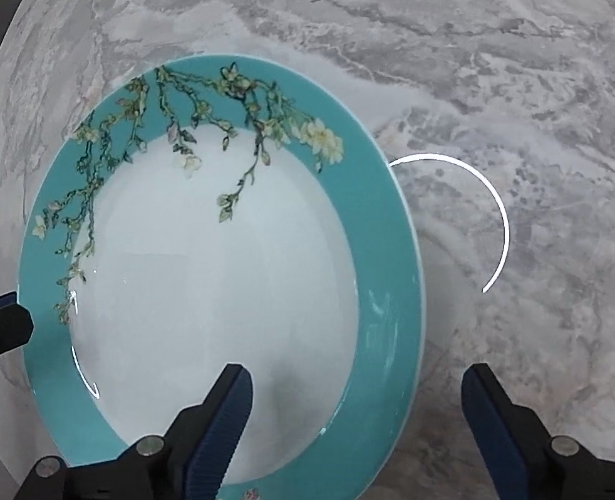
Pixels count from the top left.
At what distance from the camera does the table @ 573,87 appear? 13.7 cm
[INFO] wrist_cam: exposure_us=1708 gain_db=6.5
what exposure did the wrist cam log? 1708 microseconds
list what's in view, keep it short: a plate, a marbled grey surface, black gripper fingers
Which one is closer up, the plate @ 230,288 or the surface at 91,250? The plate @ 230,288
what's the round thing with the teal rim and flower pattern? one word plate
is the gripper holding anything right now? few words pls no, nothing held
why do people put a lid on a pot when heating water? The lid traps heat and steam, so the water boils sooner and uses less energy.
